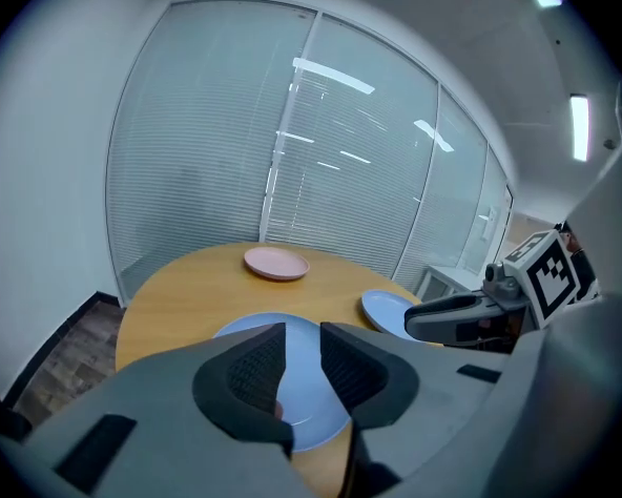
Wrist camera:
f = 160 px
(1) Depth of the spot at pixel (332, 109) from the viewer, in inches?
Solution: Close to 31.1 in.
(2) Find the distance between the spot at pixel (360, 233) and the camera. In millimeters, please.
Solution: Around 1132 mm.
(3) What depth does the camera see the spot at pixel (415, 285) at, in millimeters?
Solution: I'd estimate 1544 mm.
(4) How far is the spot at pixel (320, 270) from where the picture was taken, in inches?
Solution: Somewhere near 28.2 in.
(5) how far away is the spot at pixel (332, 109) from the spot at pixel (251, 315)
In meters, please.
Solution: I'd say 1.146 m.
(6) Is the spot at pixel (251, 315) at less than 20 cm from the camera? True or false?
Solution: False.
